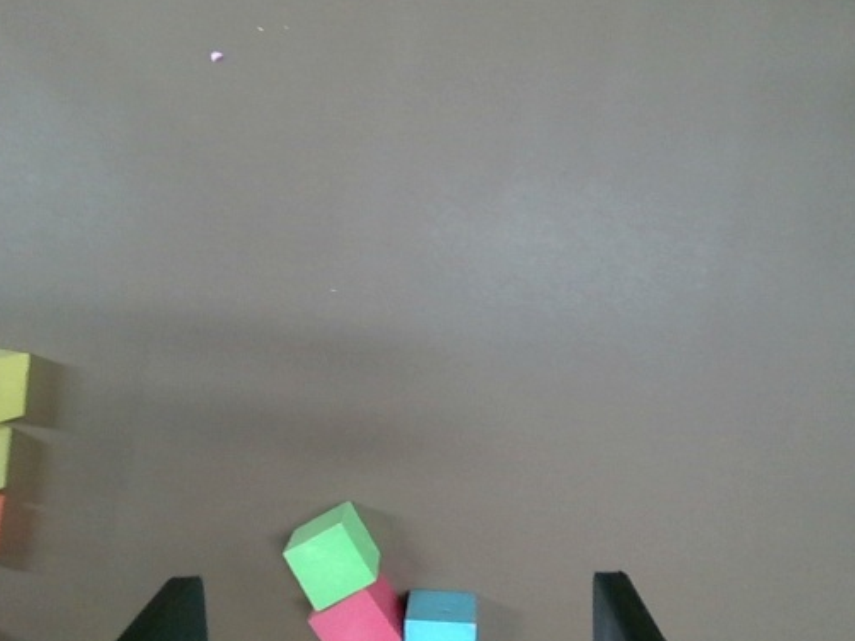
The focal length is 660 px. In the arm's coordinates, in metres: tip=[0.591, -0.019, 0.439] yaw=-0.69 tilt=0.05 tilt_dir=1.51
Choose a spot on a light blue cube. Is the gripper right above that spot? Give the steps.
Light blue cube: at (438, 624)
Spot straight below the gripper: (443, 369)
Offset right in the picture ≈ -0.007 m
Offset up in the picture ≈ -0.218 m
Picture right, in the arm's axes = (cos(yaw), sin(yaw)) = (cos(-0.69), sin(-0.69)) = (0.771, -0.637)
Picture up, in the arm's axes = (-sin(yaw), cos(yaw)) = (0.637, 0.771)
Move = offset right · picture right + offset up · picture up = -0.007 · (0.771, -0.637) + (-0.218) · (0.637, 0.771) = (-0.144, -0.164) m
Goal = tip + move = (0.591, -0.019) + (-0.144, -0.164) = (0.447, -0.183) m
Distance to move = √((-0.144)² + (-0.164)²) = 0.218 m
Lined up (within 0.02 m)? 0.218 ≥ 0.02, so no
